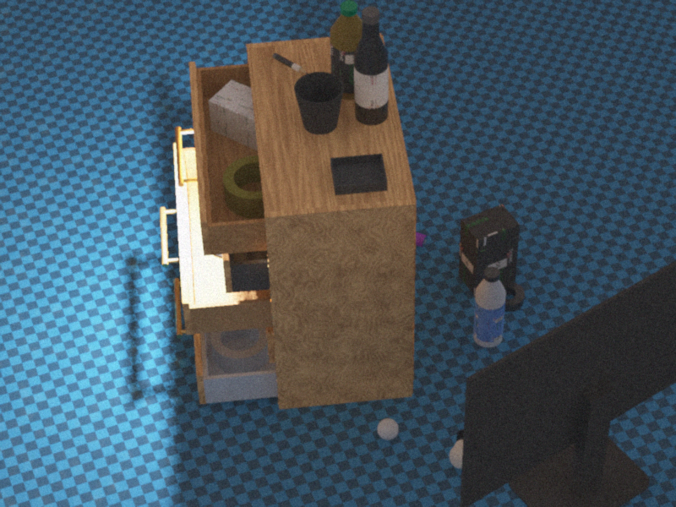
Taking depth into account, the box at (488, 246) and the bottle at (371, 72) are 1.8ft apart.
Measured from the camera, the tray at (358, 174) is 9.5ft away.
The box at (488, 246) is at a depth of 10.8ft.
